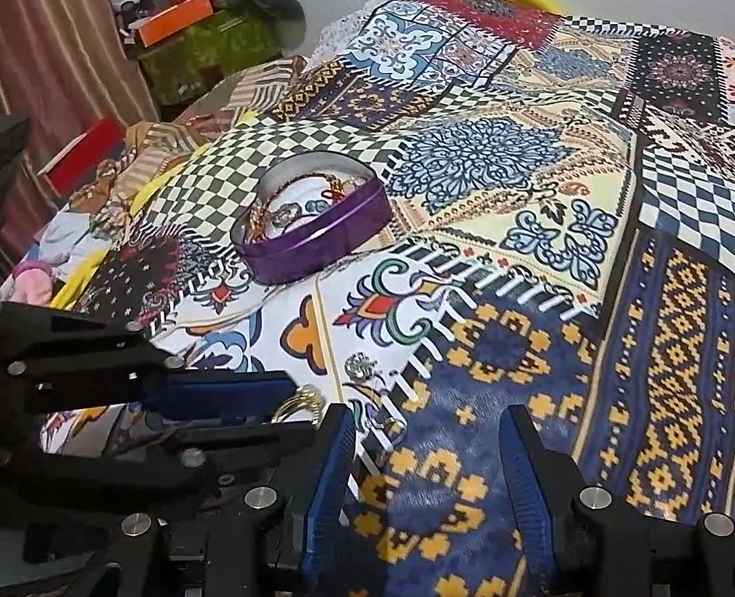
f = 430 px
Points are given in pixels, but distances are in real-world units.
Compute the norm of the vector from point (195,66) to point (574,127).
The estimated distance from point (574,127) to point (195,66) is 60.1 inches.

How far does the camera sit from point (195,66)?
In camera coordinates, point (195,66) has a depth of 52.5 inches.

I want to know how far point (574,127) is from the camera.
Relative to the camera, point (574,127) sits at a depth of 10.7 inches.

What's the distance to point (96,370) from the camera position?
From the viewpoint of this photo, point (96,370) is 4.9 inches away.

